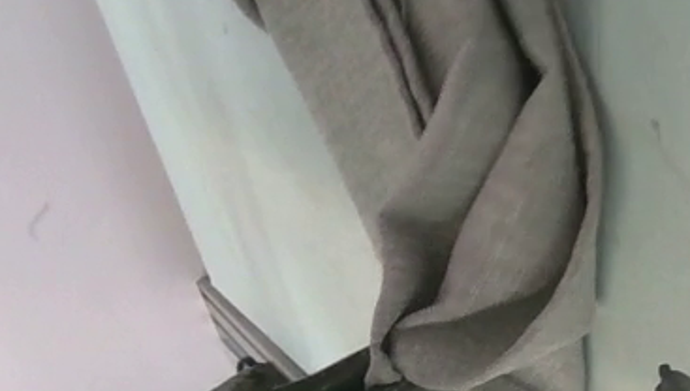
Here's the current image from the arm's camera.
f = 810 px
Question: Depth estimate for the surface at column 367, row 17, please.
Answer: 25.2 cm

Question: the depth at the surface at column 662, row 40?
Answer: 15.5 cm

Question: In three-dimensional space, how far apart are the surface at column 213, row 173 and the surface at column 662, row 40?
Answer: 46.2 cm

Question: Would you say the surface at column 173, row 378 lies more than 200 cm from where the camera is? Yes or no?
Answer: No

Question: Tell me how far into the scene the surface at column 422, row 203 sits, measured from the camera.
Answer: 20.0 cm

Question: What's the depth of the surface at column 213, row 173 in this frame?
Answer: 59.1 cm

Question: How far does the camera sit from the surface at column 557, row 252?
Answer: 18.7 cm

